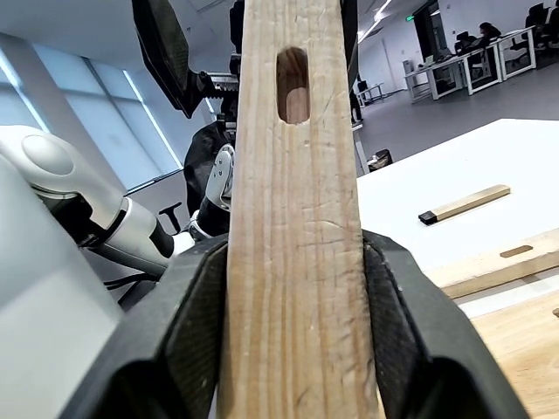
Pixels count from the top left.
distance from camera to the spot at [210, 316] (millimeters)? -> about 68 millimeters
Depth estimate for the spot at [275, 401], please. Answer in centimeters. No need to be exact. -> about 7 centimeters
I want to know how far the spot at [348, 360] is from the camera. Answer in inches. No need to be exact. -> about 3 inches
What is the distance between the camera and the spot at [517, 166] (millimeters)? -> about 454 millimeters
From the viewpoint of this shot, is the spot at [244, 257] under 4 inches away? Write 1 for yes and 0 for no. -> 1
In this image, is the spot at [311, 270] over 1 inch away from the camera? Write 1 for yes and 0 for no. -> 1
